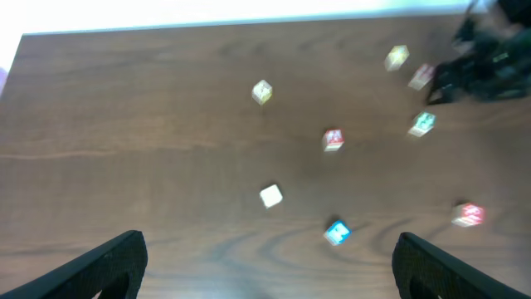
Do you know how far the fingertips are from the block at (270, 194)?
41.3 cm

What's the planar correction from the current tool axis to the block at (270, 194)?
0.5 cm to the right / 22.6 cm down

